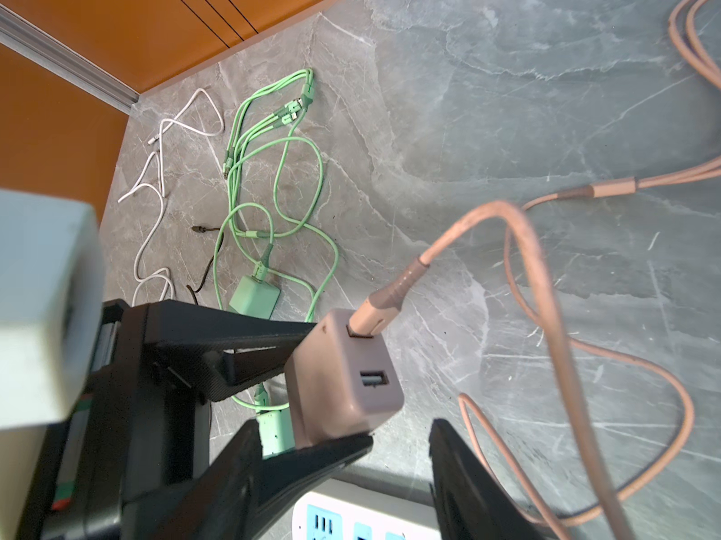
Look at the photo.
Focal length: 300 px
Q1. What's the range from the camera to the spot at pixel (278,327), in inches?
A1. around 5.3 in

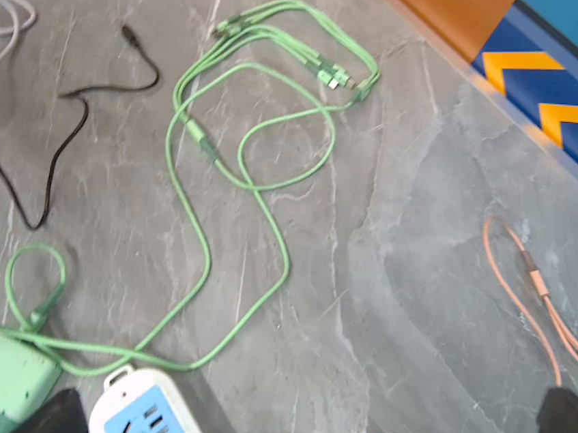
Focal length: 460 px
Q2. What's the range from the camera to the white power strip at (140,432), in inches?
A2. around 11.2 in

